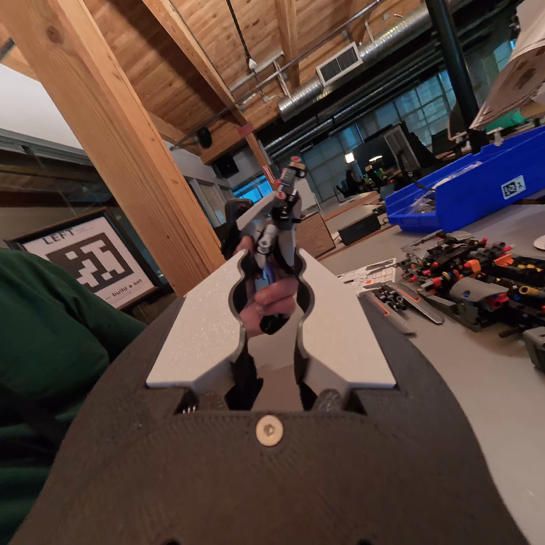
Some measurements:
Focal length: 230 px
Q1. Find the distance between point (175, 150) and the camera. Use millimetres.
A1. 4214 millimetres

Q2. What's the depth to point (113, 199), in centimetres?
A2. 309.8 centimetres

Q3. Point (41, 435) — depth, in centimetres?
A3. 21.6 centimetres

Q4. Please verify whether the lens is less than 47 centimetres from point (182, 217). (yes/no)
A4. No

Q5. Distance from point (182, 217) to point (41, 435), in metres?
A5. 0.606 metres

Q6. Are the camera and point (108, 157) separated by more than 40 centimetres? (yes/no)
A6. Yes

